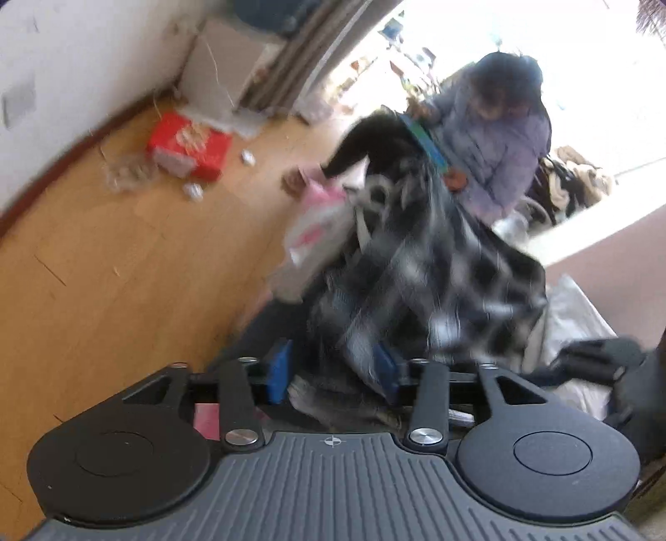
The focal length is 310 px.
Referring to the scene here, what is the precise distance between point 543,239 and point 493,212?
97.0 cm

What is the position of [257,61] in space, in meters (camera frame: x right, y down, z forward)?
(-0.213, -0.595, 0.710)

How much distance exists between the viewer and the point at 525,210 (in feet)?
5.222

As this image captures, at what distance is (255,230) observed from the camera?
837 millimetres

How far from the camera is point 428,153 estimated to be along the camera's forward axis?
2.304ft

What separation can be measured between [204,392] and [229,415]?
0.84 inches

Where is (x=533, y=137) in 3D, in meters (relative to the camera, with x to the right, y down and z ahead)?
(0.537, -0.368, 0.659)

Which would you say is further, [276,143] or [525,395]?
[276,143]

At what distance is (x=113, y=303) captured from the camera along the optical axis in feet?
1.794

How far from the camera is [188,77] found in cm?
77.4

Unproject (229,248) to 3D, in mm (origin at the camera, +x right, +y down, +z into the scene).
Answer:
(-268, -65, 769)

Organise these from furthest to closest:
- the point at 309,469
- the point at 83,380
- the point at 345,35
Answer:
the point at 345,35 > the point at 83,380 > the point at 309,469

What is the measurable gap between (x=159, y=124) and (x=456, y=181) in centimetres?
83.2

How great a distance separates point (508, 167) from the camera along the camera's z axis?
728mm

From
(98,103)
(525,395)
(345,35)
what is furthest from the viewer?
(345,35)

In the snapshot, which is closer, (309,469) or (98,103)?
(309,469)

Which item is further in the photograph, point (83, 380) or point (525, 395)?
point (83, 380)

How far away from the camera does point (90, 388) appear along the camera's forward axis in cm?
45.1

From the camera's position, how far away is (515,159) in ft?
2.311

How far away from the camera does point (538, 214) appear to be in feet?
5.069

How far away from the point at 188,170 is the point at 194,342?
1.488 feet

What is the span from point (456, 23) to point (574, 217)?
169.5 cm

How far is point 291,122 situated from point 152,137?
581mm
